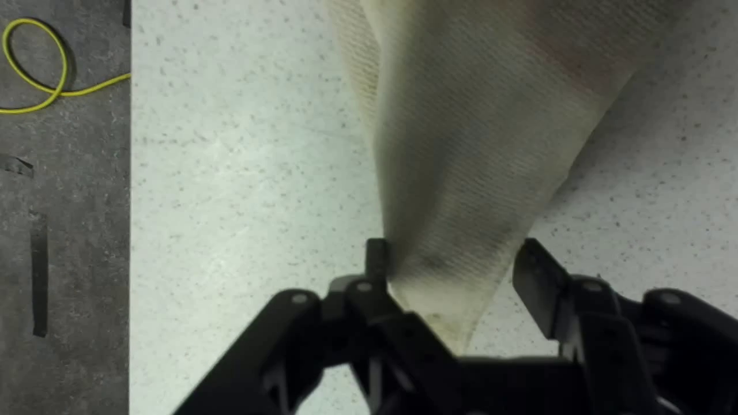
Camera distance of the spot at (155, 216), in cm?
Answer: about 19.8 centimeters
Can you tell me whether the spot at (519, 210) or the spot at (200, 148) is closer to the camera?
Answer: the spot at (519, 210)
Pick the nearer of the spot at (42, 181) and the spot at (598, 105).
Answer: the spot at (598, 105)
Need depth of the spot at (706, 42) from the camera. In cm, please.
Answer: about 15.5 centimeters
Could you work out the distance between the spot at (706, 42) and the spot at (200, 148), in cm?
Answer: about 20.0 centimeters
